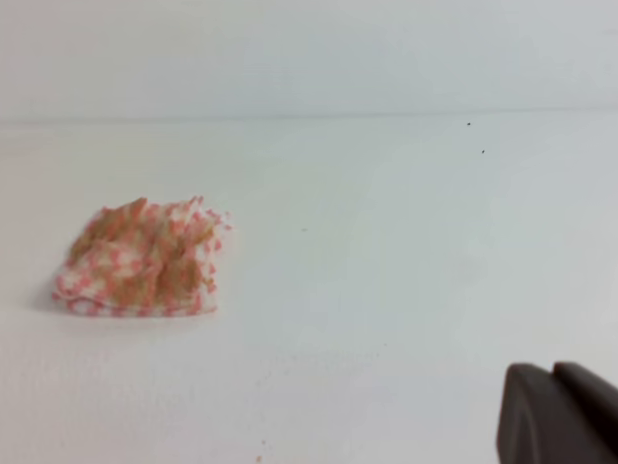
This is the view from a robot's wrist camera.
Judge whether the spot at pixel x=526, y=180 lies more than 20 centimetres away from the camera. yes
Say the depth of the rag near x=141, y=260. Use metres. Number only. 0.383
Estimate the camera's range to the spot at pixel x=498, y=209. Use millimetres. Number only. 469
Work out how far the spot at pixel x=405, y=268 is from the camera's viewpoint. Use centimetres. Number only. 40.7
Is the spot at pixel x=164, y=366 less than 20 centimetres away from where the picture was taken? no
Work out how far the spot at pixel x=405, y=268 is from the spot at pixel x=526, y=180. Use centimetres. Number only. 16.3
